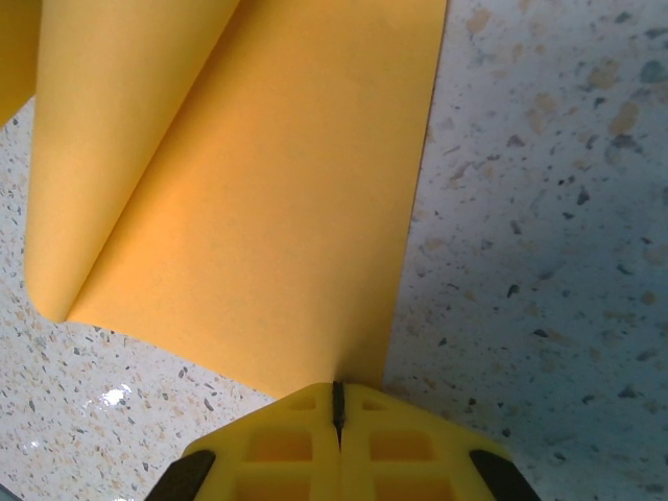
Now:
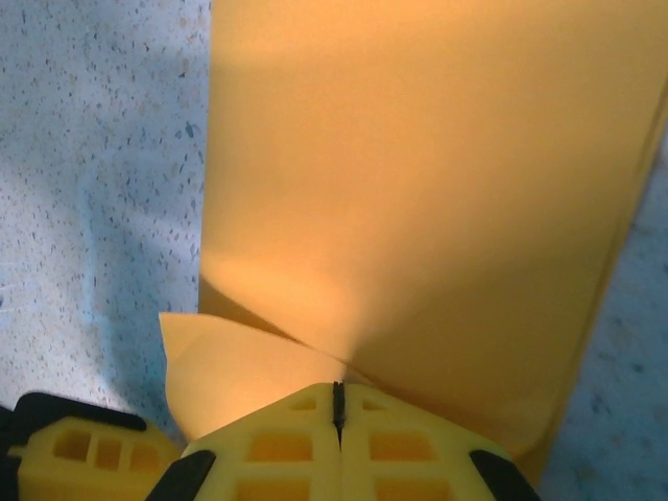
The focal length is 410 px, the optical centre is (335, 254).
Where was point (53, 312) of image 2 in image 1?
out of view
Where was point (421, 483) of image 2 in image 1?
on the gripper
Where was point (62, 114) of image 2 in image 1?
out of view
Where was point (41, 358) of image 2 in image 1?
out of view
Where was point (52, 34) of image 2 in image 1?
out of view
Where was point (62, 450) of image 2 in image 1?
out of view
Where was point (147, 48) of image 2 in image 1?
out of view
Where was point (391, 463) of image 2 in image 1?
on the gripper
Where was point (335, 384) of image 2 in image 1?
on the gripper
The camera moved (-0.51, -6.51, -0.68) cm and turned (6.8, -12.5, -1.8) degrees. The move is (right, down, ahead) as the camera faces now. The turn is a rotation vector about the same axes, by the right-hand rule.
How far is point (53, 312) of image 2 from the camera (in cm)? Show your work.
Match in image 1: out of view, so can't triangulate
Depth ≈ 21.6 cm
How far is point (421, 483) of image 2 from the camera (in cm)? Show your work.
Match in image 1: it moves with the camera, so can't triangulate
Depth ≈ 5.8 cm
